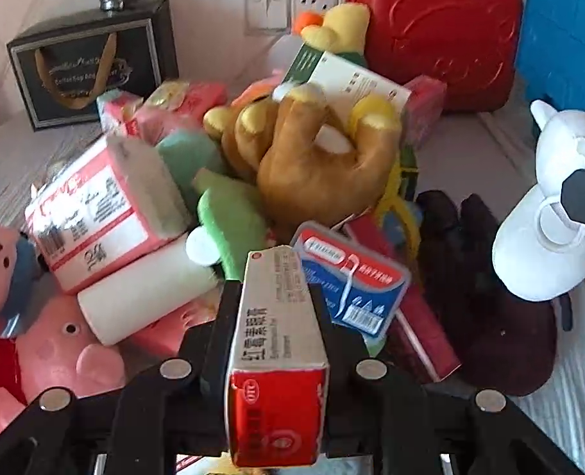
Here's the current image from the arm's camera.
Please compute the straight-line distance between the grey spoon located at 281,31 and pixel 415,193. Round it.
I can't see the grey spoon here.
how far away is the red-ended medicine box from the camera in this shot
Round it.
About 3 inches from the camera.
